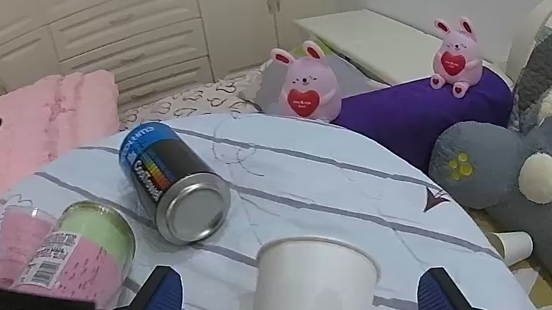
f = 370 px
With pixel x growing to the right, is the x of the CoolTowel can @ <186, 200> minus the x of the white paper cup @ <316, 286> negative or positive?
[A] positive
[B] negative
B
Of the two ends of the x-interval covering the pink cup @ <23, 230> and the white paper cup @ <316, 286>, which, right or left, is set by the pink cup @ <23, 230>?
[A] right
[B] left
B
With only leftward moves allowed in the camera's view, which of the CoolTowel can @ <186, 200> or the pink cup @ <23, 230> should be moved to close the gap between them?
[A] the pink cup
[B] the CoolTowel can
B
